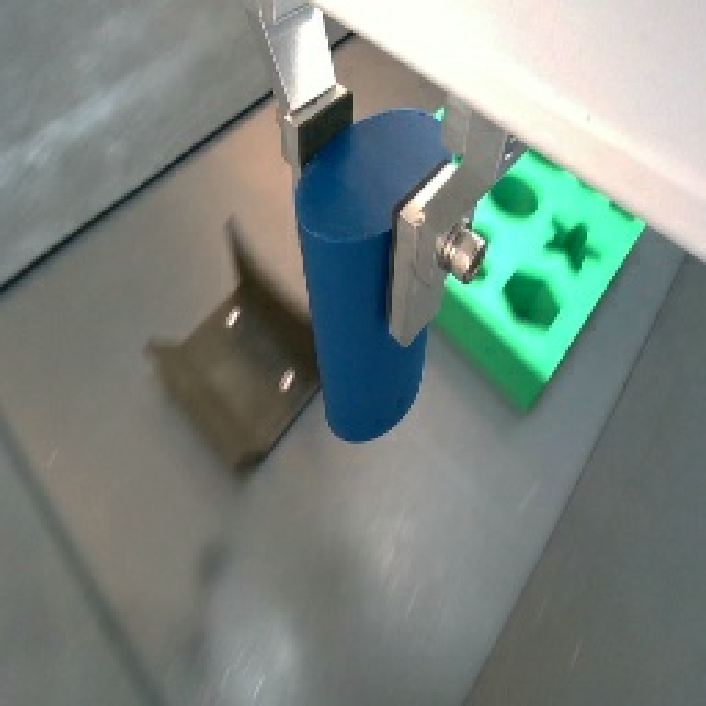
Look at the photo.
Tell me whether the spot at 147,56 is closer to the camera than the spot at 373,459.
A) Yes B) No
B)
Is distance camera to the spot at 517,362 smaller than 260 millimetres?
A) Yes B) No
B)
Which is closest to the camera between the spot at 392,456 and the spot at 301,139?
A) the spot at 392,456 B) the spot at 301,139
B)
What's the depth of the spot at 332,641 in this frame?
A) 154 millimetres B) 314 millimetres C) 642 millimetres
B)
